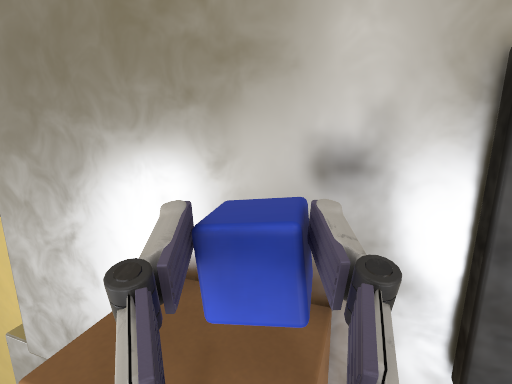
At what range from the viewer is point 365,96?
0.27 meters

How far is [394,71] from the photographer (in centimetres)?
25.3

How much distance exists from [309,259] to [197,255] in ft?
0.19

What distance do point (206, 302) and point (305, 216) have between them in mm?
61

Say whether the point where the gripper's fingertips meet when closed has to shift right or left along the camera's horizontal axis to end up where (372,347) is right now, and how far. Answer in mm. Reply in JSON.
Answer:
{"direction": "right", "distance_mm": 31}

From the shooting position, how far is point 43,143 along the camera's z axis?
0.42 m

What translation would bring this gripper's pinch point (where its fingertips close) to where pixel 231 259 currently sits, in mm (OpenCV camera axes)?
(-9, 10, -3)

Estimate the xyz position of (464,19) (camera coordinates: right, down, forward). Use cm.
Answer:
(15.9, -13.2, 22.9)

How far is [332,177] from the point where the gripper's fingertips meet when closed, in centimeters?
17.6

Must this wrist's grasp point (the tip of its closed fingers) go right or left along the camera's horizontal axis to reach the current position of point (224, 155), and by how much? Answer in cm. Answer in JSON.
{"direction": "left", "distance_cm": 3.2}

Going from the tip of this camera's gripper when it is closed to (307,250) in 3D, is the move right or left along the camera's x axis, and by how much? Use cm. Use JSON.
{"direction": "right", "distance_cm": 2.6}

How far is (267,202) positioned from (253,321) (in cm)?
5.9

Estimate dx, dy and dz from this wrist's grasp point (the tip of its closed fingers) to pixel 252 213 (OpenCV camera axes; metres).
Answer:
(0.000, -0.010, 0.008)

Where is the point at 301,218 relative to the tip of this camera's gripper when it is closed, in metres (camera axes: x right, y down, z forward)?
(0.022, -0.008, -0.002)

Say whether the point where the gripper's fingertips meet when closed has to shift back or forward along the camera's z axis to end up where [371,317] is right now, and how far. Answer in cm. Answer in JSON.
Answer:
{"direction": "back", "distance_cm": 5.2}

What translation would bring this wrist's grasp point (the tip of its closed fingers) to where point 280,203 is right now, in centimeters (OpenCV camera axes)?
(1.4, -1.4, 2.1)

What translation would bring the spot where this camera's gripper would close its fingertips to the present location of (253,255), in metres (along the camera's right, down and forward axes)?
(0.001, 0.007, -0.006)

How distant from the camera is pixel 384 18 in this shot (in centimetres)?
24.7

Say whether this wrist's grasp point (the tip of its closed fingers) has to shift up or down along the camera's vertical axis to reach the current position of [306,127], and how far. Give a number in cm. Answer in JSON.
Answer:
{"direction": "up", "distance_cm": 8.2}

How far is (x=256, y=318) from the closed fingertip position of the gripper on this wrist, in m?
0.04
